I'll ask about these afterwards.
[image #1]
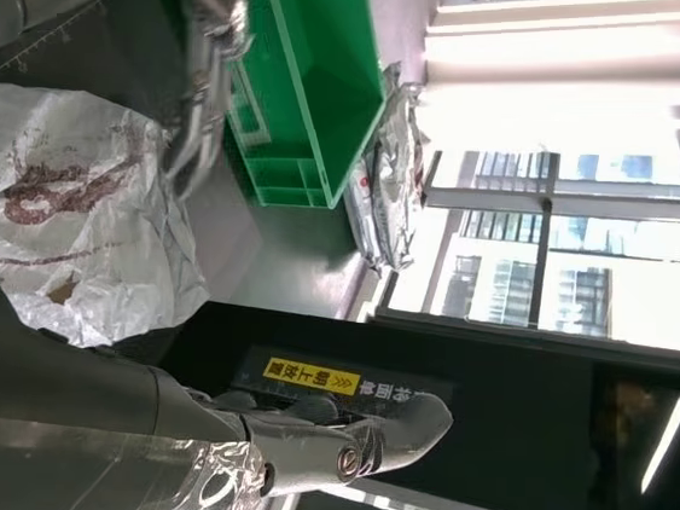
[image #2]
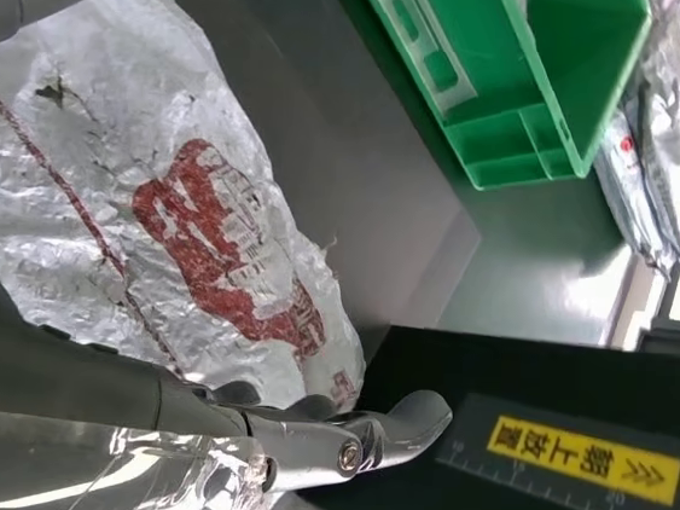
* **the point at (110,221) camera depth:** 25.6 cm.
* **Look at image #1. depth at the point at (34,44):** 37.5 cm.
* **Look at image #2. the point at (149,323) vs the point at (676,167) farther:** The point at (676,167).
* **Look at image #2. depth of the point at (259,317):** 30.1 cm.
